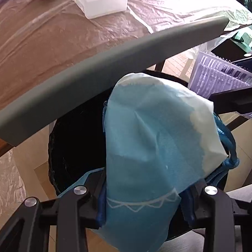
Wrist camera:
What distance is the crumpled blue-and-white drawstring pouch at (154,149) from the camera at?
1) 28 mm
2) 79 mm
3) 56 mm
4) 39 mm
2) 79 mm
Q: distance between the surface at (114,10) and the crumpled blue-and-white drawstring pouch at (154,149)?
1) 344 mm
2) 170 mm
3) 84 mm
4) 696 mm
2) 170 mm
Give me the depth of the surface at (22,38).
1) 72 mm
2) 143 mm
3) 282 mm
2) 143 mm
